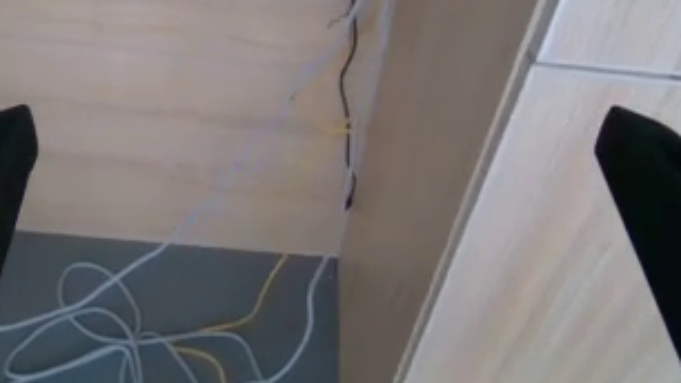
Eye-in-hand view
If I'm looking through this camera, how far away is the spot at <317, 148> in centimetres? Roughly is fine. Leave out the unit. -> 111
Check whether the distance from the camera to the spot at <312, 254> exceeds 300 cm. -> no
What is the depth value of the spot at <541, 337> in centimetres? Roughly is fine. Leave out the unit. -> 68
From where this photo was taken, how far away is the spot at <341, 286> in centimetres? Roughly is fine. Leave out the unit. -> 120
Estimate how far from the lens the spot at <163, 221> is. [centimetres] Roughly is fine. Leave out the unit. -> 124
